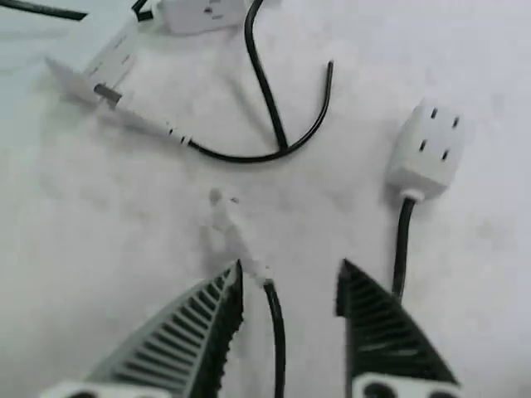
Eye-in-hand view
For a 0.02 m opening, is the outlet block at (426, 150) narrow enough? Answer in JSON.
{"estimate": false}
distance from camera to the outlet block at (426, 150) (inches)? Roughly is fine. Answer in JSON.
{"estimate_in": 7}
